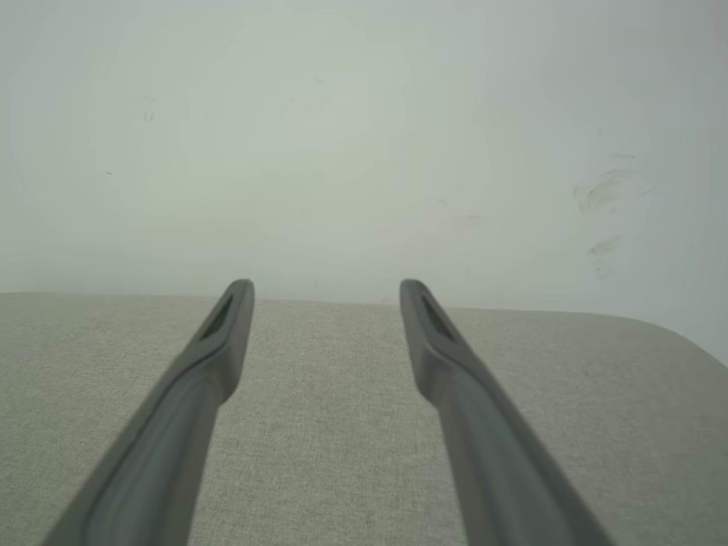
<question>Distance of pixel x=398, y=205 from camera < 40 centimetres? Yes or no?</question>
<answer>No</answer>
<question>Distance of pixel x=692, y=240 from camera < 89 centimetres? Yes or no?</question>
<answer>Yes</answer>
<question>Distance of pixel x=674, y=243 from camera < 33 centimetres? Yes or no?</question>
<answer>No</answer>
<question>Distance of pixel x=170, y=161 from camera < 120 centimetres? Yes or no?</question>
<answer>Yes</answer>
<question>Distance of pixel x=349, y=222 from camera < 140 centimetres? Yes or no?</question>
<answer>Yes</answer>
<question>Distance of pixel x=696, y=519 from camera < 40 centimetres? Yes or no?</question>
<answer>Yes</answer>
